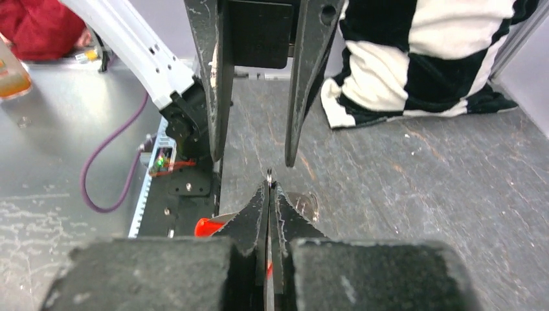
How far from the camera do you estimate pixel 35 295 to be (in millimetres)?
366

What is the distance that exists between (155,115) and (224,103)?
1.584 feet

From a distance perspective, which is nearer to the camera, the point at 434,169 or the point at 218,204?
the point at 218,204

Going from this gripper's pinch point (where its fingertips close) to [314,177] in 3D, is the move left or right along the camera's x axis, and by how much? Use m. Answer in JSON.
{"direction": "right", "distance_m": 0.076}

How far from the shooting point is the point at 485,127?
61.6 cm

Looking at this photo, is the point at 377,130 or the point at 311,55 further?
the point at 377,130

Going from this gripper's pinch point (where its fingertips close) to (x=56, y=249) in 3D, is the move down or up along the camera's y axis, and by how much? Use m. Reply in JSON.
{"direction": "down", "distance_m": 0.118}

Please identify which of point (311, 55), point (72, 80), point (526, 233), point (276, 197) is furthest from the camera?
point (72, 80)

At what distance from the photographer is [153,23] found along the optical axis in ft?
2.143

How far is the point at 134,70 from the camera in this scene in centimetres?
38.7

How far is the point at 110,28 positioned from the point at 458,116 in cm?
69.4

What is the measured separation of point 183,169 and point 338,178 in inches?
10.92

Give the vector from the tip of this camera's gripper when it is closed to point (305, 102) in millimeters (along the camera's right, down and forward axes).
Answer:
(19, -46, 3)

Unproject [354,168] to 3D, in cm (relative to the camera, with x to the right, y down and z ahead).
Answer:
(15.3, 2.3, 52.7)

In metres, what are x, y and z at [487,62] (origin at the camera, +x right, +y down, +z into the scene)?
(0.416, -0.182, 0.538)

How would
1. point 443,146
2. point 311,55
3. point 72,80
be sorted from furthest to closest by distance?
point 72,80 → point 443,146 → point 311,55

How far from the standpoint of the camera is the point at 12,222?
0.423m

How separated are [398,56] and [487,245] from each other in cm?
35.6

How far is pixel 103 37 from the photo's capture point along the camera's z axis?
0.367 meters

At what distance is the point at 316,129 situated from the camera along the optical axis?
584 millimetres

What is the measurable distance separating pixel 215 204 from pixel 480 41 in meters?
0.532

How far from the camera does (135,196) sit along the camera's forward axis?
464 millimetres

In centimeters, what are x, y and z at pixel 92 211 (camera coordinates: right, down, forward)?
(-28.7, 8.8, 44.3)

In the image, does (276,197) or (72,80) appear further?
(72,80)

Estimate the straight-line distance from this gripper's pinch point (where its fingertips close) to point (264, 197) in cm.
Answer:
3.2

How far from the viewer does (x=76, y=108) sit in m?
0.578

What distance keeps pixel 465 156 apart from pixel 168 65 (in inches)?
22.70
